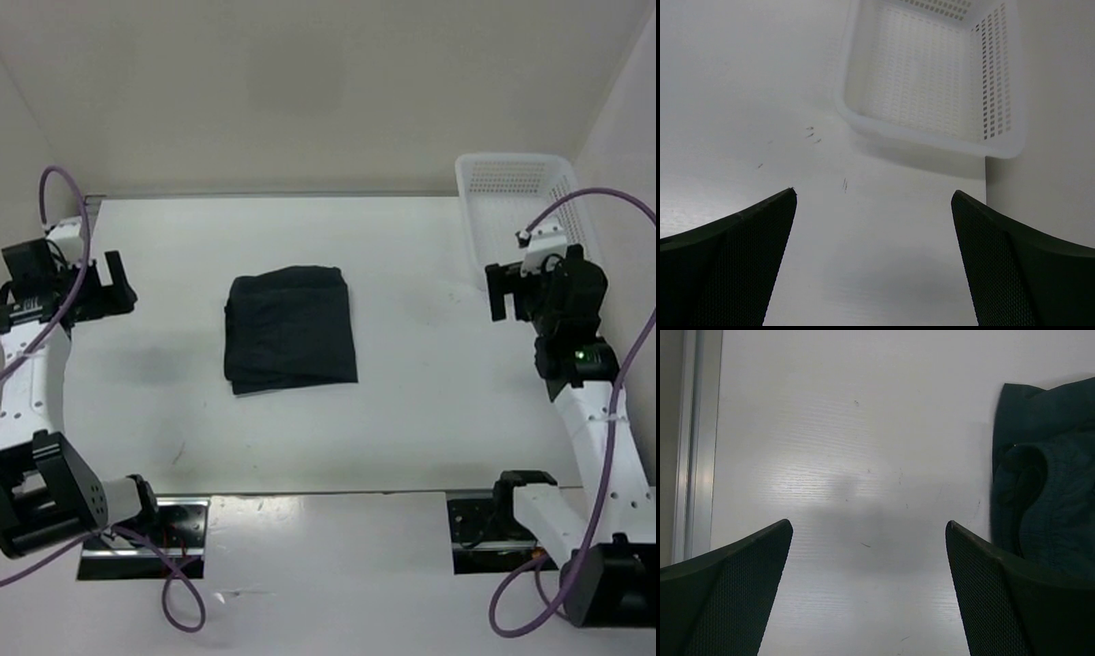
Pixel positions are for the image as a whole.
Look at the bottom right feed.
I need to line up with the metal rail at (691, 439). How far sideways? It comes to 20.1 cm to the left.
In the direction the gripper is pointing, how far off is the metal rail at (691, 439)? The metal rail at (691, 439): 15.0 cm.
